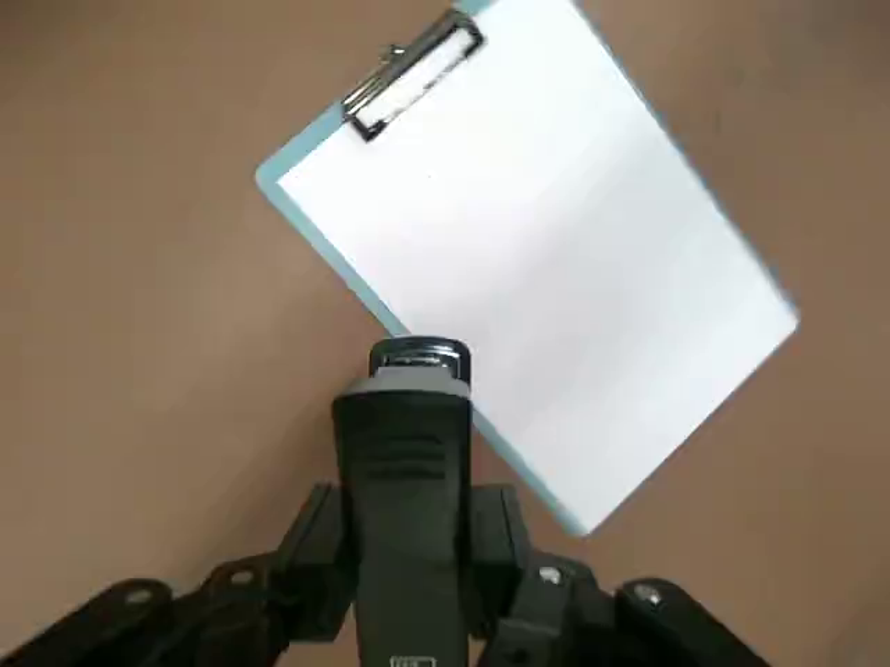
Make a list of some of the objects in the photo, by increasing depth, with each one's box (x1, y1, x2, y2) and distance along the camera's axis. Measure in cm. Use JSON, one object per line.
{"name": "light blue clipboard", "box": [256, 0, 587, 535], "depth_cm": 30.5}
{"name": "white paper sheet", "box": [280, 0, 797, 531], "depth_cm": 33.5}

